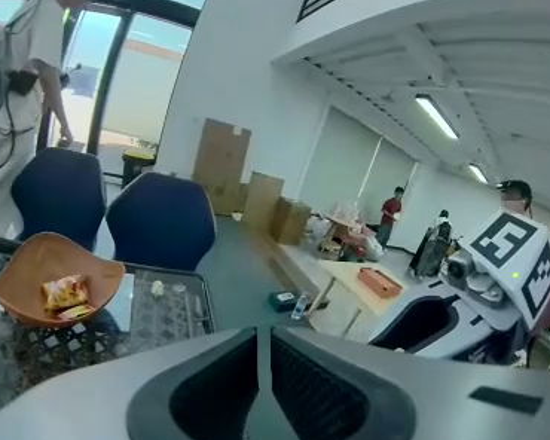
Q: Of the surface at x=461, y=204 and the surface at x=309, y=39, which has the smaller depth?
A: the surface at x=309, y=39
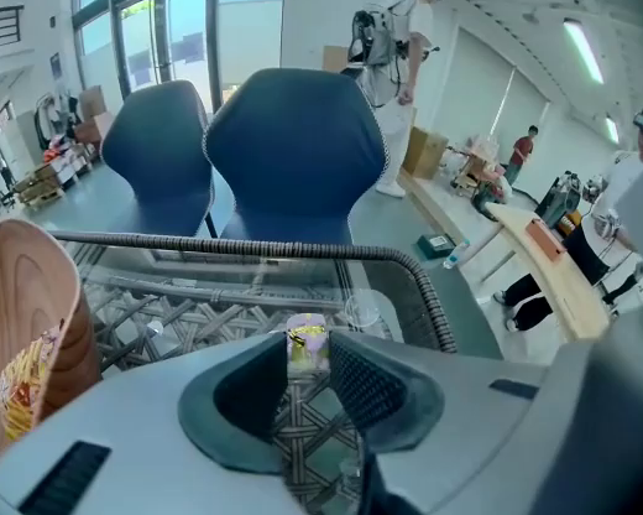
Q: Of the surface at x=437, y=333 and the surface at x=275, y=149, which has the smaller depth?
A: the surface at x=437, y=333
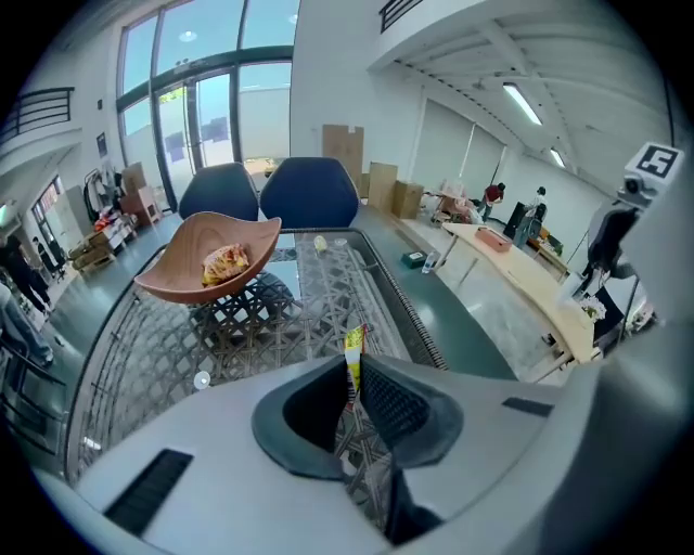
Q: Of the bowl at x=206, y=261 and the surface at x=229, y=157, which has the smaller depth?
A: the bowl at x=206, y=261
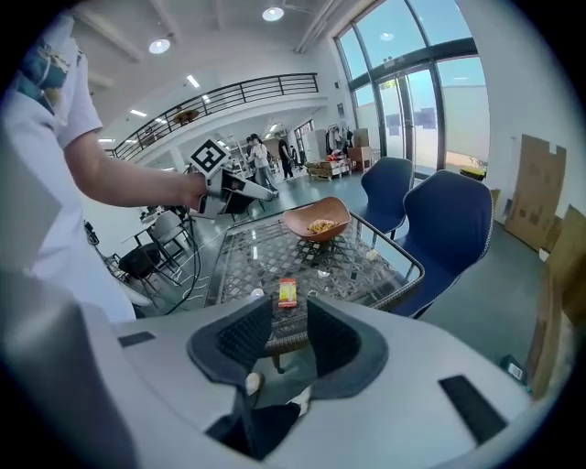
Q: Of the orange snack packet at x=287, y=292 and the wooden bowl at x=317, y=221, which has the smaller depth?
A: the orange snack packet
